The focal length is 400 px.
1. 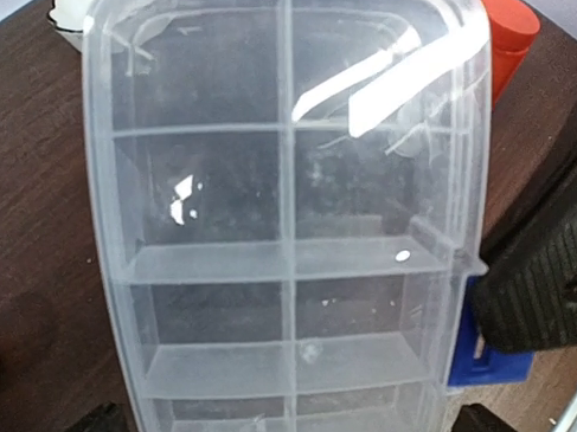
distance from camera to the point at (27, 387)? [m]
around 0.217 m
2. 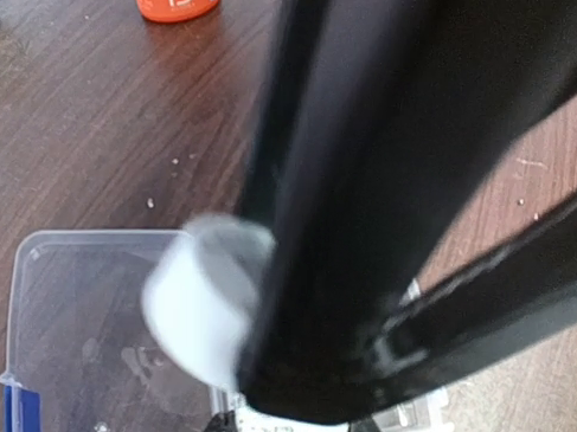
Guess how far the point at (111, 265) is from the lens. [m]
around 0.142 m
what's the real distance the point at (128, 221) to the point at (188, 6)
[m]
around 0.134 m
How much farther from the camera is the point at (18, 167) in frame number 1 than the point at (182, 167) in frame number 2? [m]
0.125 m
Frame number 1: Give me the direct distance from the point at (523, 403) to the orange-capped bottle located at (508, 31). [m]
around 0.253 m
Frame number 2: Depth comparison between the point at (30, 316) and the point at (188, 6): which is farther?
the point at (188, 6)
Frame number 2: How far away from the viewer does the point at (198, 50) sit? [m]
around 0.200 m
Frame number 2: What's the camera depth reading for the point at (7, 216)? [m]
around 0.151 m
